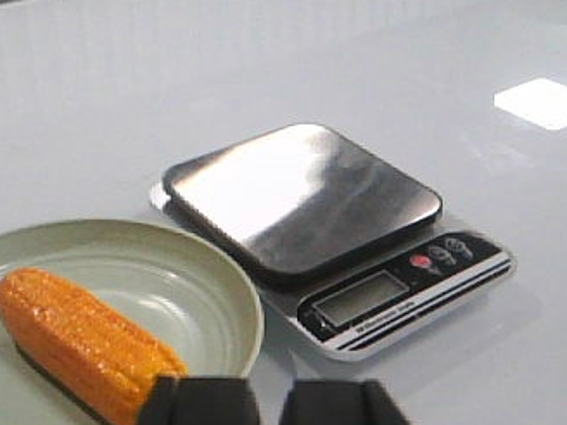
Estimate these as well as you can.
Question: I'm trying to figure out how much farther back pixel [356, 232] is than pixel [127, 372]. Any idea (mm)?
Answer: It's 114mm farther away.

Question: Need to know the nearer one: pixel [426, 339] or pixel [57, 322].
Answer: Looks like pixel [57, 322].

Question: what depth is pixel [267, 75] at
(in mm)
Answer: 776mm from the camera.

